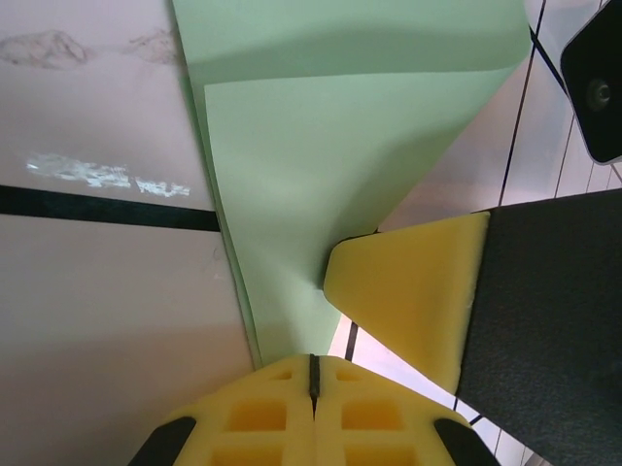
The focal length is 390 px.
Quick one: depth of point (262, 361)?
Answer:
9.2 centimetres
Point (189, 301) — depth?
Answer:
7.5 centimetres
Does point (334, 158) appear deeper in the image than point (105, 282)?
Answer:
yep
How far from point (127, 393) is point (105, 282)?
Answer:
2.2 centimetres
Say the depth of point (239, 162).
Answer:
7.5 centimetres
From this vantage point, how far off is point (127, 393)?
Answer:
7.0 centimetres
